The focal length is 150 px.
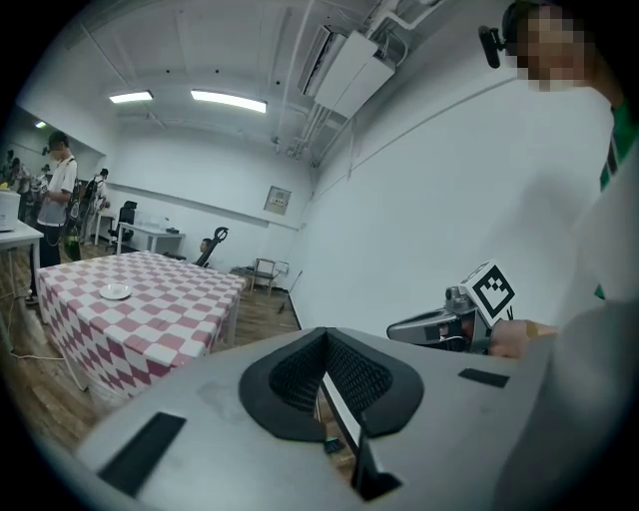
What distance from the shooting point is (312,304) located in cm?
173.7

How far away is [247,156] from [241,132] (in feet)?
1.734

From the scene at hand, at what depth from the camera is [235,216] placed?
9.127 feet

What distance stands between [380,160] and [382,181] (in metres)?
0.249

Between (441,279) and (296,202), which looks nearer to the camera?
(441,279)

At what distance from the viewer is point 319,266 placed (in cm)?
179.7

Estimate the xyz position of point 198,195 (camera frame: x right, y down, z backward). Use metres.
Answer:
(-2.508, -1.215, -2.409)

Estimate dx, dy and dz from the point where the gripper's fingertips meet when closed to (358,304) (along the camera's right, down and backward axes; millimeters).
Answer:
(234, 283, -875)

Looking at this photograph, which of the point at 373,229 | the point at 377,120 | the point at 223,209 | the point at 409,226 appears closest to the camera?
the point at 409,226

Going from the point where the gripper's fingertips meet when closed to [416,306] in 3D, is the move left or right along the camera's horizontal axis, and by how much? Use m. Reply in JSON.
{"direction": "right", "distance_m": 0.413}

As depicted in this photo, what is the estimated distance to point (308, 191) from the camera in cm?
321.3

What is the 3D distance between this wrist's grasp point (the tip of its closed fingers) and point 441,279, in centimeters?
63.3

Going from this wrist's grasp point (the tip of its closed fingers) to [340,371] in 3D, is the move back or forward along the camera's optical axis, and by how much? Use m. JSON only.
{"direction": "back", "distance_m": 0.025}

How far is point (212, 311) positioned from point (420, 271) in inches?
38.04

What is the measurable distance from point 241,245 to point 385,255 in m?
2.888

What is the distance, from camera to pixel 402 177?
85.0cm

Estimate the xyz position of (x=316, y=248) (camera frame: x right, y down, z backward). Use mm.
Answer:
(-101, -106, -2124)

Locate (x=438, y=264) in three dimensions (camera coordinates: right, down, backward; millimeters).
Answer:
(490, 40, -551)

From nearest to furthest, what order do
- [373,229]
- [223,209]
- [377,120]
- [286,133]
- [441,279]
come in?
[441,279] → [373,229] → [377,120] → [286,133] → [223,209]

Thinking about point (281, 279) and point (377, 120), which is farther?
point (281, 279)

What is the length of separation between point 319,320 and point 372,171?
150.6cm

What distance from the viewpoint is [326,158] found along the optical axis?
2.730 m

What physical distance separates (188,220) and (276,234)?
6.246 feet

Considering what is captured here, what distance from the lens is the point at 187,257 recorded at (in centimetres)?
252.5

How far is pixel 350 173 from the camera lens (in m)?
1.626

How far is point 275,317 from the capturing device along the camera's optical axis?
6.782 ft

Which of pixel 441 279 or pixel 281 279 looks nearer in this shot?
pixel 441 279
